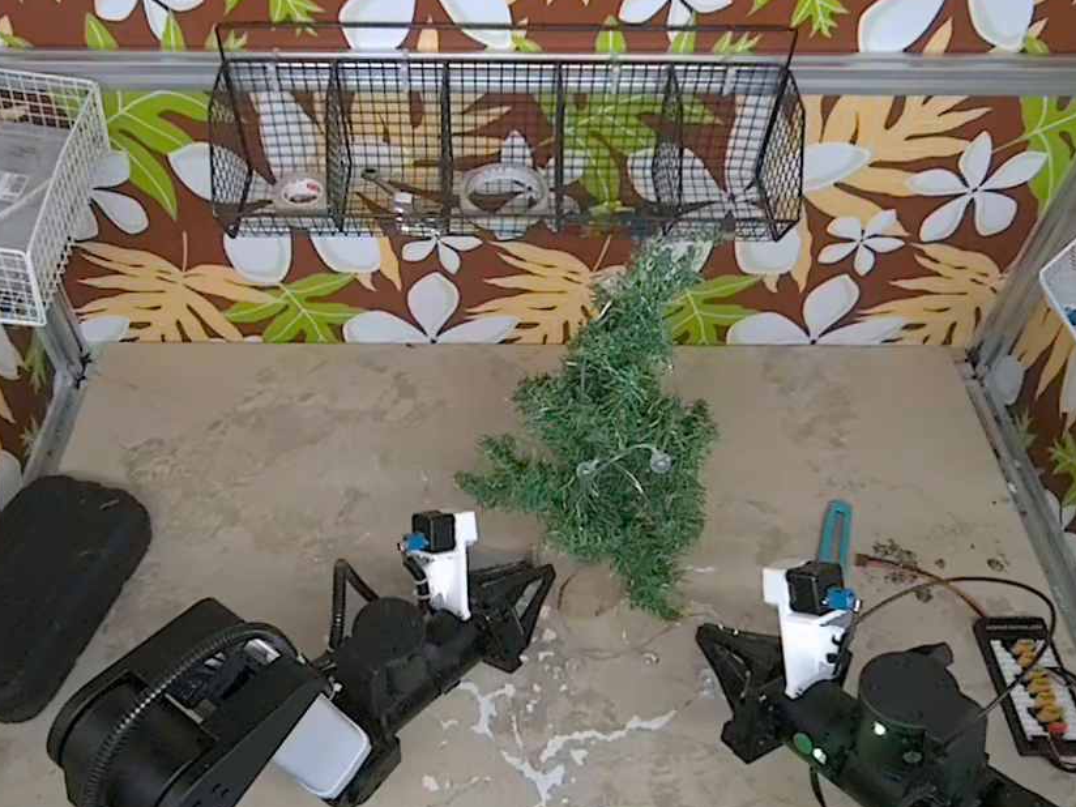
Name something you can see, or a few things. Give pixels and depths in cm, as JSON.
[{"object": "small green christmas tree", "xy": [607, 468], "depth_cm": 78.4}, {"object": "black oval case", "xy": [12, 623], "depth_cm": 91.1}]
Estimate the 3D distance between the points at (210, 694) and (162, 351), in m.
0.78
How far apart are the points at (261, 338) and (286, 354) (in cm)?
4.3
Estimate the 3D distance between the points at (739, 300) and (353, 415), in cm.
50.5
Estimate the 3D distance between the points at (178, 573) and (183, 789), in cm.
57.9
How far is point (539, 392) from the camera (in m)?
0.77
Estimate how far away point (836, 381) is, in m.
1.21
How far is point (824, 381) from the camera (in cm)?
121.1
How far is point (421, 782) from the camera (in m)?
0.89
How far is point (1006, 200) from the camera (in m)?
1.09
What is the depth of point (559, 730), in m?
0.92
